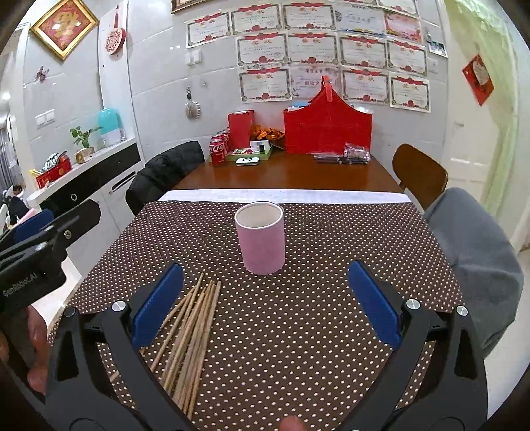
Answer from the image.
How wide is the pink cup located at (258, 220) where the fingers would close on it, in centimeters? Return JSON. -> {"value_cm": 7.7}
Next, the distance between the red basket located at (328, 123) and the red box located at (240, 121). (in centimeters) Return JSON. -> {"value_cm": 42.9}
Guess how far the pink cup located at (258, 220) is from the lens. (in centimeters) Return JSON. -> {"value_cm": 37.2}
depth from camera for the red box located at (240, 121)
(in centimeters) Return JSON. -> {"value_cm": 95.9}
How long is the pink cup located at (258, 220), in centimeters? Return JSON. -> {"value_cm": 13.2}
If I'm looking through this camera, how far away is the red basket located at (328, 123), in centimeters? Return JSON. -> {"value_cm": 82.4}
